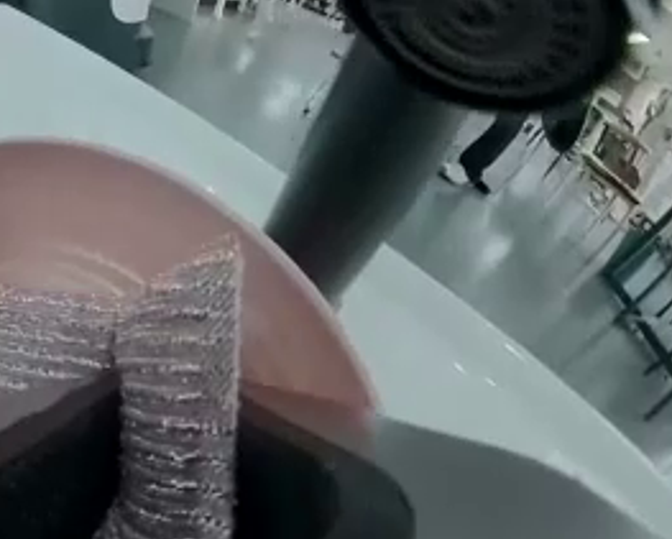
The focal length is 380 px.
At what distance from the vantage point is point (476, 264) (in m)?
1.517

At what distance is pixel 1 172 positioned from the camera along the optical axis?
8.9cm

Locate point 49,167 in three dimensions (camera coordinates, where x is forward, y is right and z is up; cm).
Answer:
(9.4, -8.7, 3.0)

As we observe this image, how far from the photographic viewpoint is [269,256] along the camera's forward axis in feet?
0.350

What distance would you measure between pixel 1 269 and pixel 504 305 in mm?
1501

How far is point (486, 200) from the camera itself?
2085mm

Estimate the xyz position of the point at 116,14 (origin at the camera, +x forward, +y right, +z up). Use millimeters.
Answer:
(892, -626, 800)

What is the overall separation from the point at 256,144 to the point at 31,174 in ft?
4.265

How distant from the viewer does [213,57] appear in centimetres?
182.0

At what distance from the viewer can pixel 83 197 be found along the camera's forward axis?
99 millimetres

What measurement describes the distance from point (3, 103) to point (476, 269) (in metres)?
1.507

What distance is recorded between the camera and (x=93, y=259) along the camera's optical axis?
10.5cm

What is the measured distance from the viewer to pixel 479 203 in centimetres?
199.6

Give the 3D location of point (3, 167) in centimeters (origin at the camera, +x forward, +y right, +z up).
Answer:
(8.8, -10.3, 3.0)

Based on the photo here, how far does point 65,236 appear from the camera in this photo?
4.00 inches

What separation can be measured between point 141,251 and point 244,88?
1.821m
